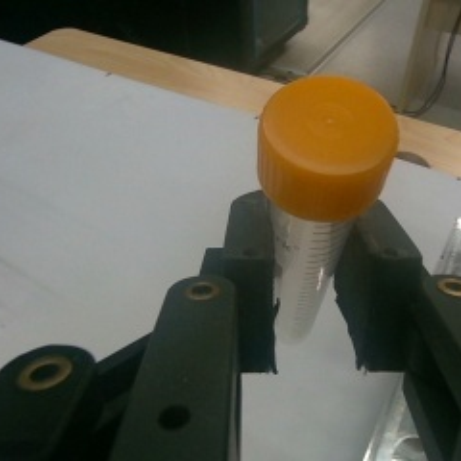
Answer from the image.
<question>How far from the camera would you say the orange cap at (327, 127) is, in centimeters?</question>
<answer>6.3 centimeters.</answer>
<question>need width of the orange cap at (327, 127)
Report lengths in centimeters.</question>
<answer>2.1 centimeters.</answer>
